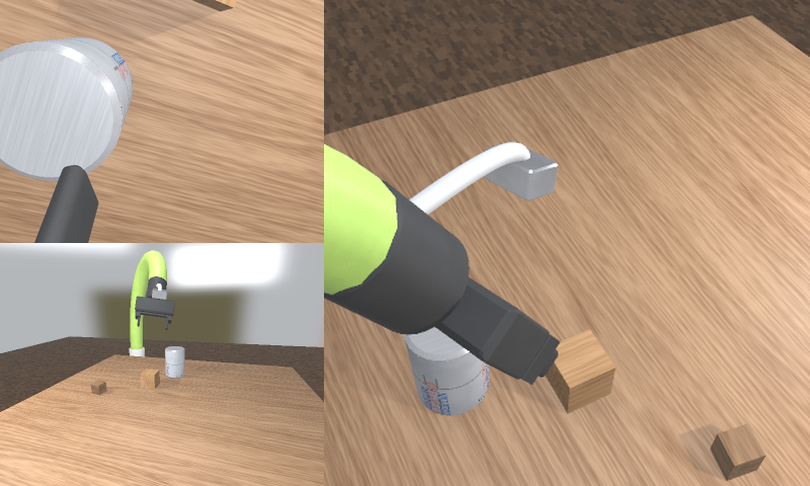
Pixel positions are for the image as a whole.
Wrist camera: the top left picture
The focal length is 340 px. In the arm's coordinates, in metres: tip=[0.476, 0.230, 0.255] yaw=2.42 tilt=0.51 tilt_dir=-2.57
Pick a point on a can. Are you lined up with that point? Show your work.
Can: at (51, 105)
Going straight down, the gripper lands at: (187, 89)
Gap right in the image ≈ -0.079 m
Gap up in the image ≈ 0.013 m (measured in the arm's xy plane; from this camera angle, the point appears below the landing spot)
Image right, in the arm's axes = (cos(yaw), sin(yaw)) = (cos(2.42), sin(2.42)) = (-0.751, 0.661)
Image up, in the arm's axes = (-sin(yaw), cos(yaw)) = (-0.661, -0.751)
Move = gap right * image right + gap up * image up = -0.079 * (-0.751, 0.661) + 0.013 * (-0.661, -0.751) = (0.051, -0.062) m
Target = tip + move = (0.476, 0.230) + (0.051, -0.062) = (0.527, 0.168) m
Length of the move = sqrt(0.051^2 + (-0.062)^2) = 0.080 m
Lined up (within 0.02 m)? 0.080 >= 0.02, so no
